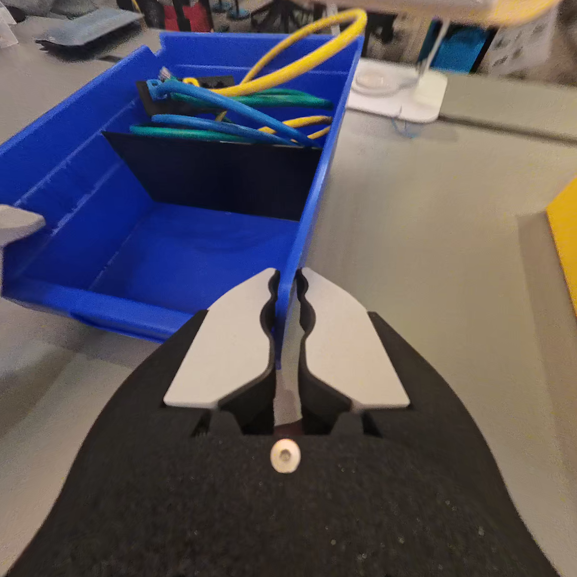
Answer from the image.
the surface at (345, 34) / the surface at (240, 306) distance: 7.3in
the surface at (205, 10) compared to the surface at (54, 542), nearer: the surface at (54, 542)
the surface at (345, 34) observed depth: 6.0in
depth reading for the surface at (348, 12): 7.1in
